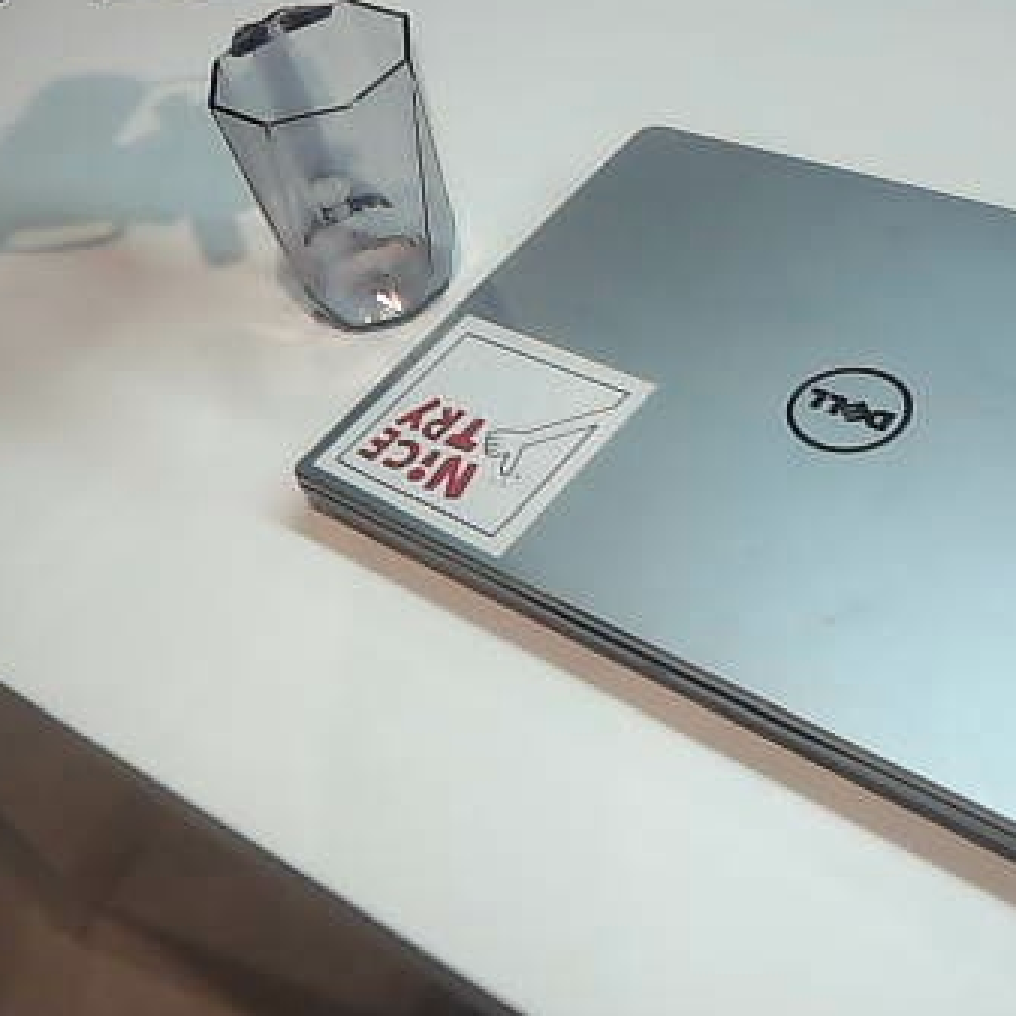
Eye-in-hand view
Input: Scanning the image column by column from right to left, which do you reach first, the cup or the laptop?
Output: the laptop
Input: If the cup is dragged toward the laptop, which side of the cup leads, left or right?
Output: right
